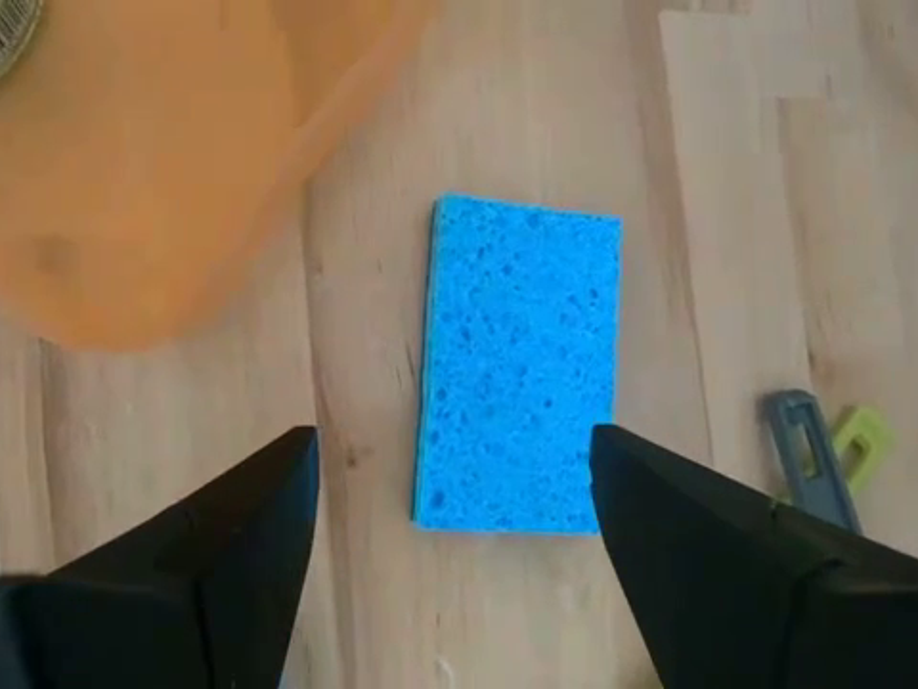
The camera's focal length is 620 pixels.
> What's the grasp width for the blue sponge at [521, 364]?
About 6.3 cm.
